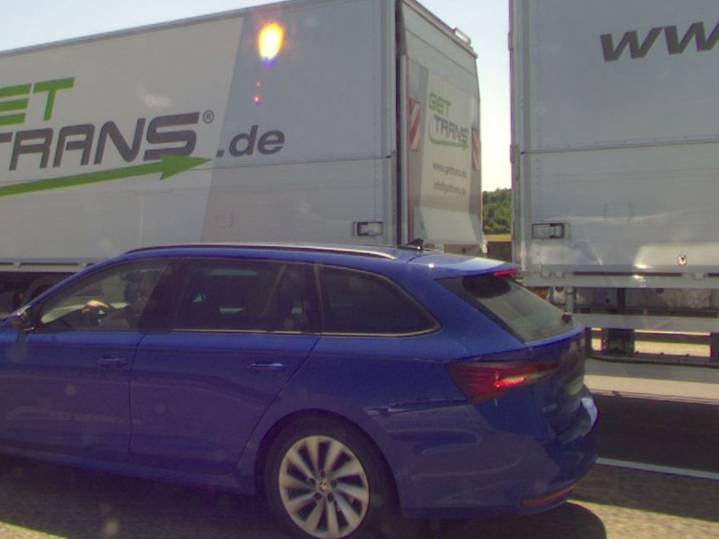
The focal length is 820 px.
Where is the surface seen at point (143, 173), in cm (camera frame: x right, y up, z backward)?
(-224, 96, -829)

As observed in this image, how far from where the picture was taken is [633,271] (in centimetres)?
650

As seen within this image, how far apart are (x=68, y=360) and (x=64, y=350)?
0.11m

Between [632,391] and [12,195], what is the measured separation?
7.03 metres

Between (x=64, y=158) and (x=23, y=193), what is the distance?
2.48ft

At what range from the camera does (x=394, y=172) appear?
7.20m

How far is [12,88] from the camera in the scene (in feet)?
29.5

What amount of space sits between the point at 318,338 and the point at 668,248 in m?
3.63

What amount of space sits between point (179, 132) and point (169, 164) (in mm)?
322

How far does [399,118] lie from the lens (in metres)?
7.21

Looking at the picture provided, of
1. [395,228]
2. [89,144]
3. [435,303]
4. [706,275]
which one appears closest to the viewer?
[435,303]

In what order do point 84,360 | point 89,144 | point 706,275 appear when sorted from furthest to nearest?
point 89,144
point 706,275
point 84,360

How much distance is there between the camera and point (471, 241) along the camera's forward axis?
341 inches

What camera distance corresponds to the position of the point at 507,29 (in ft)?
22.3

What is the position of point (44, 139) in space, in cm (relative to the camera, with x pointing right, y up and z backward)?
(-355, 140, -882)

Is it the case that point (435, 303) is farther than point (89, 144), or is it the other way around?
point (89, 144)

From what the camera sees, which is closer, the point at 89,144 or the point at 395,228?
the point at 395,228

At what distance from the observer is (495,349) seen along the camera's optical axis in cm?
386

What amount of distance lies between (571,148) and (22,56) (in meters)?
6.06

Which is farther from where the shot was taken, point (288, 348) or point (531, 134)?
point (531, 134)

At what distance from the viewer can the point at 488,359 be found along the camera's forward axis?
380cm

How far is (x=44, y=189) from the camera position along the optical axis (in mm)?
8838

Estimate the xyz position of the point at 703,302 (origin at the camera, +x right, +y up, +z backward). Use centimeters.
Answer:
(258, -23, -681)
